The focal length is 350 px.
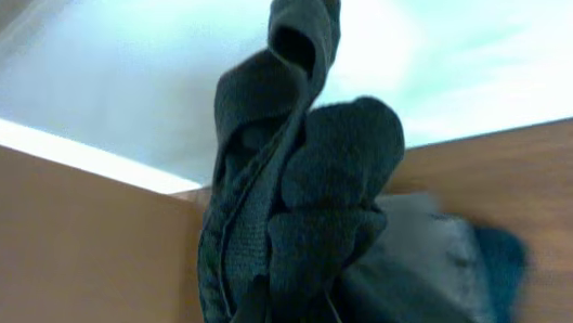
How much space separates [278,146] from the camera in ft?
0.329

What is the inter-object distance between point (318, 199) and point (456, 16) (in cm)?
22.1

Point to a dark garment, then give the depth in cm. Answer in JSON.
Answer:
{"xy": [300, 186], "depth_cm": 9.1}

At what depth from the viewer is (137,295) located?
1.771 feet

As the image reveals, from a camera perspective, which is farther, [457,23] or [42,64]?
[42,64]

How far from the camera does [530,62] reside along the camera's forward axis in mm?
283

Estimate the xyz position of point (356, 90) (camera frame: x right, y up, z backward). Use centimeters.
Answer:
(6.8, 6.8, -34.0)

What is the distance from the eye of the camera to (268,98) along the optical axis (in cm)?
10.5

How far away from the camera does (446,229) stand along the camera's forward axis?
306 mm

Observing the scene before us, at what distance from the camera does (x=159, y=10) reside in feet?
0.855

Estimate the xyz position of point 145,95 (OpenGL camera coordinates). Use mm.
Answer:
(-149, 70, -375)

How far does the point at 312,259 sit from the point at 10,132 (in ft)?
1.616

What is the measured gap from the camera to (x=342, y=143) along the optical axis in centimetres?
9.3

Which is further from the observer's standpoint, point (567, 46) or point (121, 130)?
point (121, 130)

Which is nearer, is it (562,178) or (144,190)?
(562,178)

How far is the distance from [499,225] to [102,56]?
16.56 inches

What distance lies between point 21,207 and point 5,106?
0.126 metres

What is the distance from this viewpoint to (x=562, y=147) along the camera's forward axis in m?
0.348
